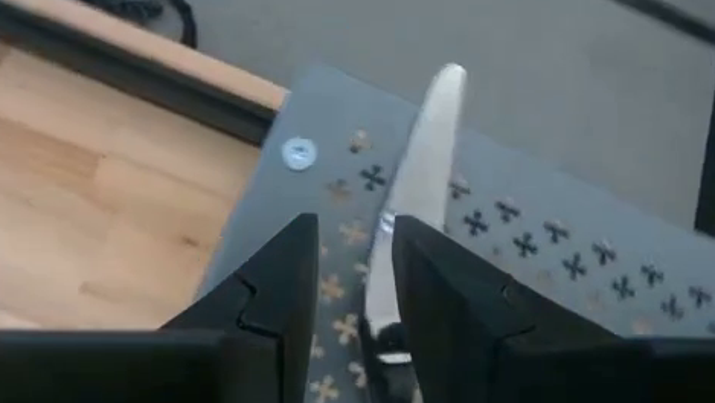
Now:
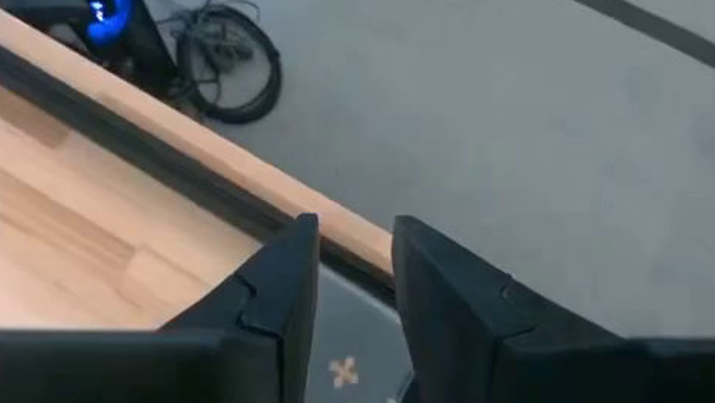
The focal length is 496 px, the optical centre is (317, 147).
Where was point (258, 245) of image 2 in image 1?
[223, 137]
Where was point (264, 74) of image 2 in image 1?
[177, 29]
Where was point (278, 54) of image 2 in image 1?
[189, 7]
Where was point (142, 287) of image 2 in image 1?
[114, 191]
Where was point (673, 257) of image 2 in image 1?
[571, 160]
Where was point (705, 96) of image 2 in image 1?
[586, 15]
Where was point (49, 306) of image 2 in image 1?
[19, 221]
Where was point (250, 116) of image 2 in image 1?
hidden
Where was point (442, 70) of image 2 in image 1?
[355, 10]
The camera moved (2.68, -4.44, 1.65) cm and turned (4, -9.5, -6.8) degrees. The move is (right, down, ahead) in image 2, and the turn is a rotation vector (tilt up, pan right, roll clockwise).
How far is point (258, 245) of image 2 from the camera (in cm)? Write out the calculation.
Same point in image 1: (223, 137)
Lens distortion: small
With the camera's turn undone = (223, 137) rotated by (-4, 9.5, 6.8) degrees = (306, 165)
Shift in y = 165 − 245 = -80 px
Pixels from centre = 165 − 147 = 18 px
Depth = (focal length × move down − pixels from centre × move ahead) / shift = (496 × (-4.44) − 18 × 1.65) / (-80) = (-2202.24 − 29.7) / (-80) = -2231.94 / (-80) = 27.9 cm
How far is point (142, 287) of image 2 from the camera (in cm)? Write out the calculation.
Same point in image 1: (114, 191)
Lens distortion: small
With the camera's turn undone = (114, 191) rotated by (-4, 9.5, 6.8) degrees = (198, 204)
Shift in y = 204 − 287 = -83 px
Pixels from centre = 204 − 147 = 57 px
Depth = (focal length × move down − pixels from centre × move ahead) / shift = (496 × (-4.44) − 57 × 1.65) / (-83) = (-2202.24 − 94.05) / (-83) = -2296.29 / (-83) = 27.7 cm
